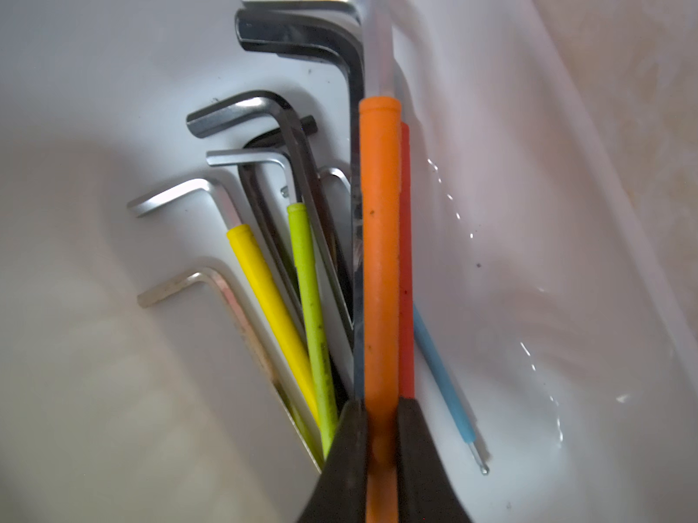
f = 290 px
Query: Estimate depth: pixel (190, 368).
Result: 12.9 cm
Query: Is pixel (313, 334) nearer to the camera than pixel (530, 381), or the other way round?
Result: Pixel (313, 334)
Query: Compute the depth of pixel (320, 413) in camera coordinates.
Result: 11.3 cm
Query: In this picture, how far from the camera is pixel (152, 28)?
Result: 12.3 cm
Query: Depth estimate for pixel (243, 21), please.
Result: 10.6 cm
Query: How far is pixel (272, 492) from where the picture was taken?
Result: 13.2 cm
